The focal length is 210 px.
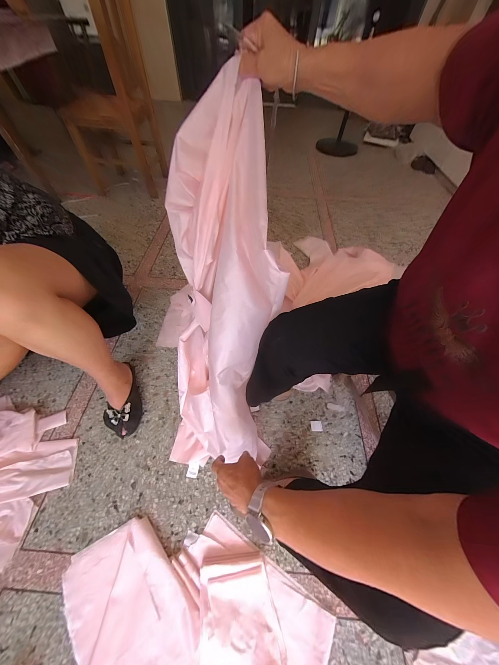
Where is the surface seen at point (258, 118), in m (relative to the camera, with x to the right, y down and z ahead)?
(0.017, -0.388, 0.387)

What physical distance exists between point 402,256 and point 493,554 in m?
1.386

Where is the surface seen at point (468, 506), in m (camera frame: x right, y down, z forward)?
(0.163, 0.130, 0.159)

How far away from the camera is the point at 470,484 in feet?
0.936

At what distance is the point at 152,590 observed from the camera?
0.498 m

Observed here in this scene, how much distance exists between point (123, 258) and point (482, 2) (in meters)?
2.750

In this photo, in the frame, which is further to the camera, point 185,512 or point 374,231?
point 374,231

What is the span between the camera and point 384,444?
395mm

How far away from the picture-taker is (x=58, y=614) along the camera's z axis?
0.482m

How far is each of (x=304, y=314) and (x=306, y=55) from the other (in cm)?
39.0

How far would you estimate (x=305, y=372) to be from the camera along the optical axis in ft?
1.438

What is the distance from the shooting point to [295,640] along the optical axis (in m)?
0.476

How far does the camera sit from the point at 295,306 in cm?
87.8

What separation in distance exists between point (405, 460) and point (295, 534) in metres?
0.242

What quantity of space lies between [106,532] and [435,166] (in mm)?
2859

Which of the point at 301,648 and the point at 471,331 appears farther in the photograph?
the point at 301,648

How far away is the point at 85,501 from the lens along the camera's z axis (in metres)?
0.591

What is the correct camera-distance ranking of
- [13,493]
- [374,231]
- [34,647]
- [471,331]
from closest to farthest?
[471,331] < [34,647] < [13,493] < [374,231]

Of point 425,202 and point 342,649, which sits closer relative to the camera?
point 342,649

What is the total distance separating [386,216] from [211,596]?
1947 mm

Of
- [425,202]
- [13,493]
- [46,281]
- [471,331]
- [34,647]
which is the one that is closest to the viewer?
[471,331]

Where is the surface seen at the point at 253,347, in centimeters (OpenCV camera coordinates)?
(0.8, 3.4, 49.5)

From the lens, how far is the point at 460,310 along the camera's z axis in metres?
0.230
